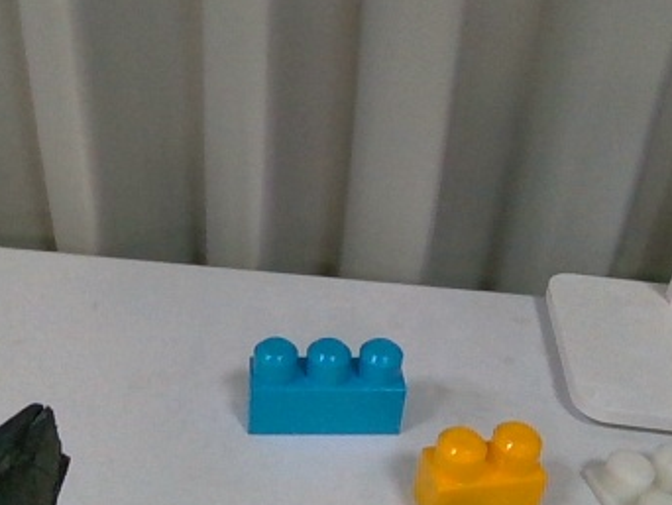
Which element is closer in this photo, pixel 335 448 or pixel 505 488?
pixel 505 488

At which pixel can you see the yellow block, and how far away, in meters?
[482, 478], 0.423 meters

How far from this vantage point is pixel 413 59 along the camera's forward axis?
2.013ft

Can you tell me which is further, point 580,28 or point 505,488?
point 580,28

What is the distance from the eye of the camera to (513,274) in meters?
0.739

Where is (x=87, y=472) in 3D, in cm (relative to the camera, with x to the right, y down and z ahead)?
(-14.8, 13.1, 45.7)

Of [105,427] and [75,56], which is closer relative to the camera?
[105,427]

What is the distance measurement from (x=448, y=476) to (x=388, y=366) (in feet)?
0.269

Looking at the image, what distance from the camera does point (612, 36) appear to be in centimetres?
60.7

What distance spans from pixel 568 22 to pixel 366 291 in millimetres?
263

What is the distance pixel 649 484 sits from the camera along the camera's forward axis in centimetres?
46.0

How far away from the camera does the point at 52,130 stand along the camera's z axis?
0.651 meters

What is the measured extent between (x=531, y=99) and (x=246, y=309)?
29.3 centimetres

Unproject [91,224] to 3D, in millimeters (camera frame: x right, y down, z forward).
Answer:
(-216, -24, 685)

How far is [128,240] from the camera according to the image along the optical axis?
0.722 m

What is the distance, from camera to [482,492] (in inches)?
16.65

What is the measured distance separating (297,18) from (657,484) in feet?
1.366

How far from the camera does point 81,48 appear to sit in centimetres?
60.5
